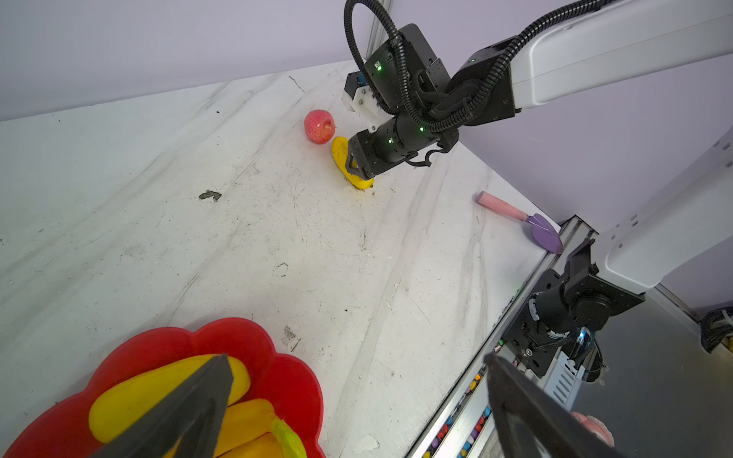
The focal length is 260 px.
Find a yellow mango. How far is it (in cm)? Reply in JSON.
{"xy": [131, 398], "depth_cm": 22.2}
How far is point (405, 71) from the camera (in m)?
0.286
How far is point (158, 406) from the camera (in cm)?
6.9
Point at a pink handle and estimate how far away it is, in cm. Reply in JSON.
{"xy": [492, 202], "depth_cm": 54.3}
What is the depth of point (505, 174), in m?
0.696
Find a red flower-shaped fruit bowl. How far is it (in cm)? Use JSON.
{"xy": [57, 436], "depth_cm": 21.2}
